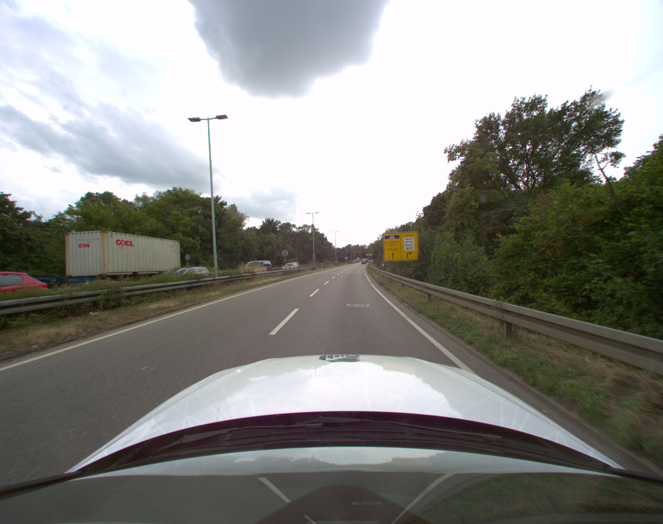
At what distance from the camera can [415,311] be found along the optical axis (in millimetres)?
7461

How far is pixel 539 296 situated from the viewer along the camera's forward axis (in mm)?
7554

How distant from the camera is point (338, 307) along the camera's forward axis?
8412 mm

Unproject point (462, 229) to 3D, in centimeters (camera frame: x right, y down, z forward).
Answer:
(1101, -265, 2169)

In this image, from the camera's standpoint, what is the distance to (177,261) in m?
20.1

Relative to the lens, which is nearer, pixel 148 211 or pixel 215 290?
pixel 215 290

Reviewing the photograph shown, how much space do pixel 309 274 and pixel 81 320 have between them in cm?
2451

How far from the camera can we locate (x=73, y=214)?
2760 centimetres

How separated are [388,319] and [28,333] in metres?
7.94

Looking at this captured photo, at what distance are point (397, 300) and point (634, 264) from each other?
20.7 ft

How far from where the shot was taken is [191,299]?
9281 millimetres

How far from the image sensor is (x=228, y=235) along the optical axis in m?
47.0

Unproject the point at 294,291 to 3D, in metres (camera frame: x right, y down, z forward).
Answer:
(-2.24, 1.63, 13.30)

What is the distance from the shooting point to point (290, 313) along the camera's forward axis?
756cm

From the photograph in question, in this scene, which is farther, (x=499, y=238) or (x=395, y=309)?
(x=499, y=238)

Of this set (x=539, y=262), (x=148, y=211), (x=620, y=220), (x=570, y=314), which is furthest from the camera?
(x=148, y=211)

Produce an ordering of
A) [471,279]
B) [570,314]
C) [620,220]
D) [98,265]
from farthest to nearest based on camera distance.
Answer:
1. [98,265]
2. [471,279]
3. [570,314]
4. [620,220]

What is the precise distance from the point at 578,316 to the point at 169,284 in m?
13.6

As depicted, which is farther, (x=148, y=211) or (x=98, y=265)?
(x=148, y=211)

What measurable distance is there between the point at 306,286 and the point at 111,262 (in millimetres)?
11612

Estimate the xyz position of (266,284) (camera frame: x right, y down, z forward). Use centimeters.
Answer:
(-479, 163, 1696)

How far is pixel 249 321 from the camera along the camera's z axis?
256 inches

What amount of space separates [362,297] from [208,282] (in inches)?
325
